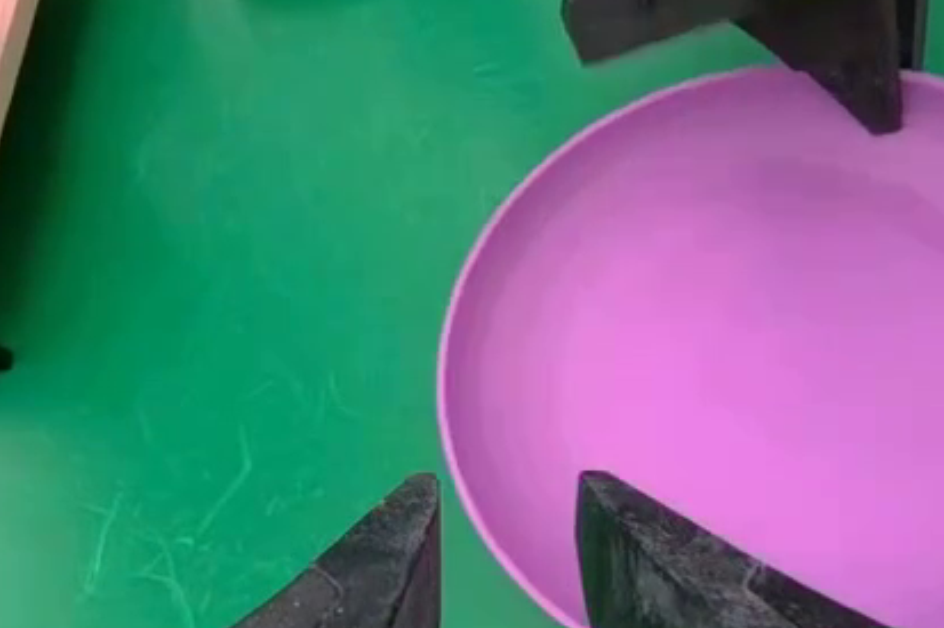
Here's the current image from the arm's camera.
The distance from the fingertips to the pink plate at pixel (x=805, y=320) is 16.3 centimeters.
